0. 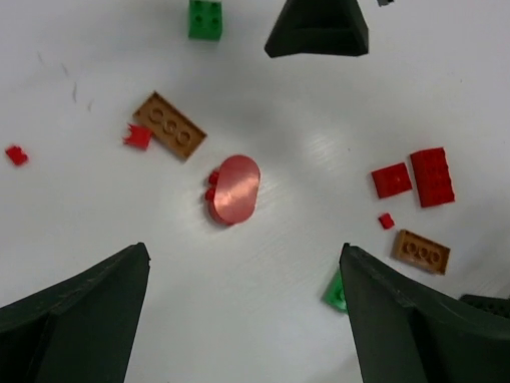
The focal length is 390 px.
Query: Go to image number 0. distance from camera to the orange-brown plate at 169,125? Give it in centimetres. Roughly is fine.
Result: 37 cm
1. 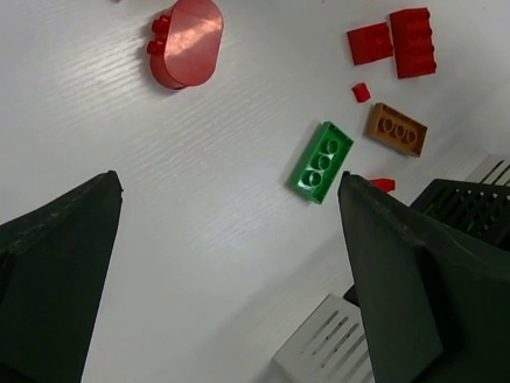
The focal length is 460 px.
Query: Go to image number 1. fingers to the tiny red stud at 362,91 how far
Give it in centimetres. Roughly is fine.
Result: 29 cm
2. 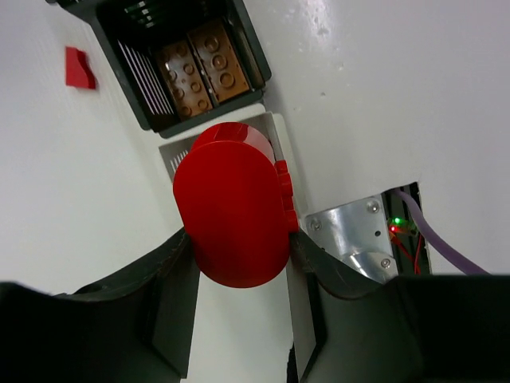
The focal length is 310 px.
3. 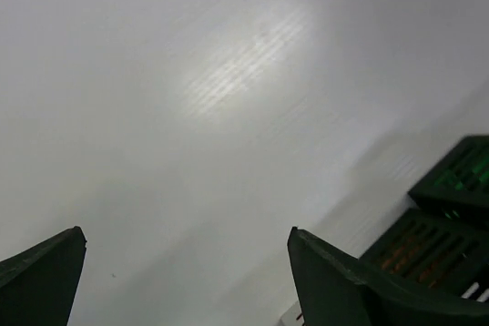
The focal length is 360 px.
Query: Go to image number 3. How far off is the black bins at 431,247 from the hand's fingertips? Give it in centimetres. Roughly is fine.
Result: 22 cm
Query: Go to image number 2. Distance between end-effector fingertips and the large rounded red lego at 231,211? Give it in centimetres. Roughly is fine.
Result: 3 cm
